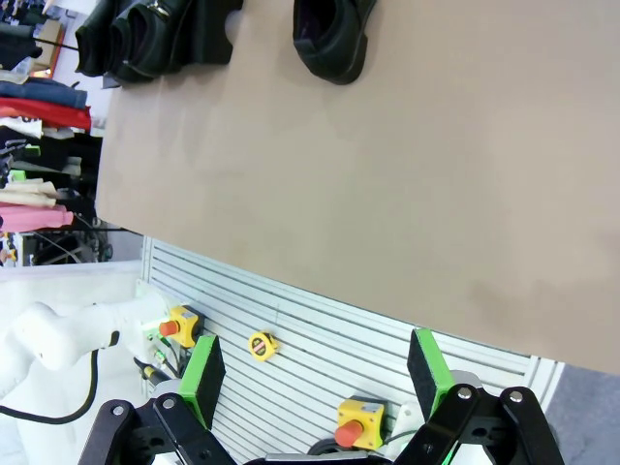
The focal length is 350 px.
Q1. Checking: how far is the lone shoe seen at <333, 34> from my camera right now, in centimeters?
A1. 36.9 centimeters

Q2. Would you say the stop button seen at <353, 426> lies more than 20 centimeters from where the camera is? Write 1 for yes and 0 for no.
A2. 1

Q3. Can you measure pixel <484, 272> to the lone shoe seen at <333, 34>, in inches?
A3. 13.0 inches

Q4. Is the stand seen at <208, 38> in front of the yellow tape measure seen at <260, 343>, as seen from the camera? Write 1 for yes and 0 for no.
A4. 1

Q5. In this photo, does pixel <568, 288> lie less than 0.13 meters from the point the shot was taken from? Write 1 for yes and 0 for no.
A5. 0

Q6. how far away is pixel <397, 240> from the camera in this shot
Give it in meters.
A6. 0.418 meters

